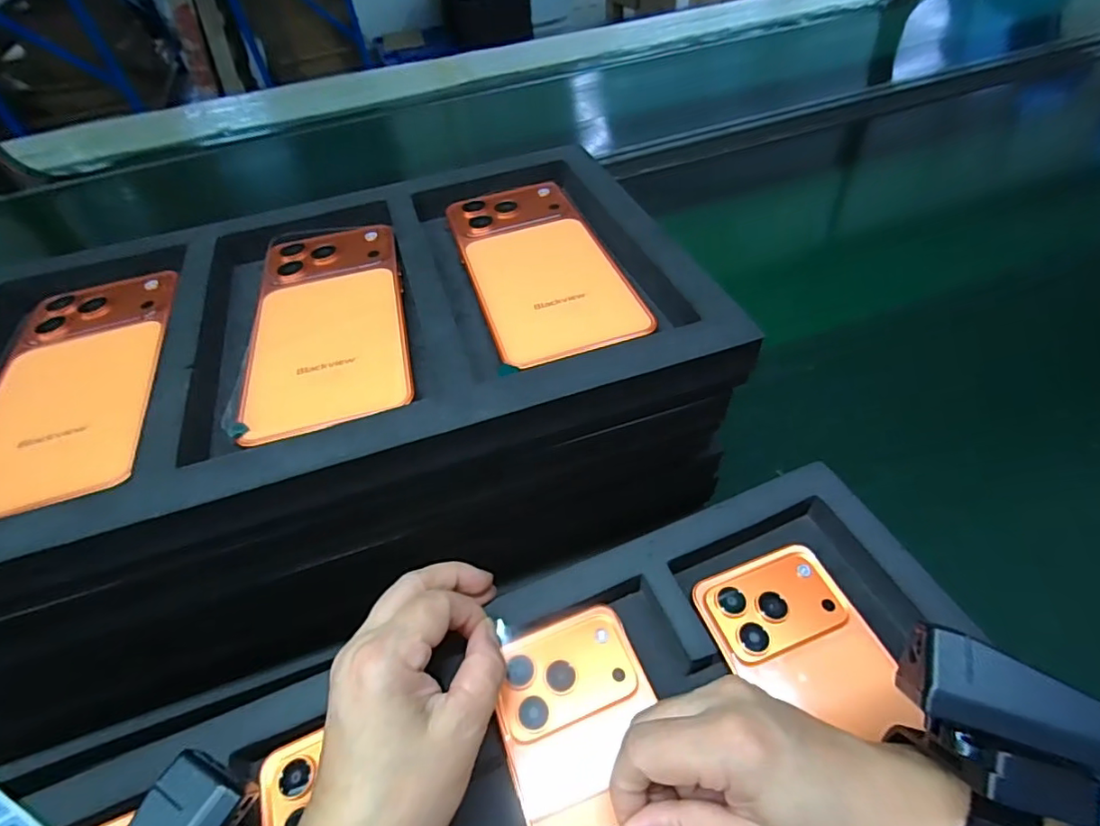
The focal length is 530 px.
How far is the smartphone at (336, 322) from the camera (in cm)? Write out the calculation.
Edges: (325, 234), (325, 428)
Actual span parallel to the image plane ~ 9.9 cm
Apparent span = 428 - 234 = 194 px
Depth = focal length * actual span / apparent span = 530 * 9.9 / 194 = 27.0 cm
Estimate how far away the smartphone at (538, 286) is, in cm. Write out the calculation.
Edges: (518, 188), (582, 353)
Actual span parallel to the image plane ~ 9.6 cm
Apparent span = sqrt((582 - 518)**2 + (353 - 188)**2) = 177 px
Depth = focal length * actual span / apparent span = 530 * 9.6 / 177 = 28.7 cm
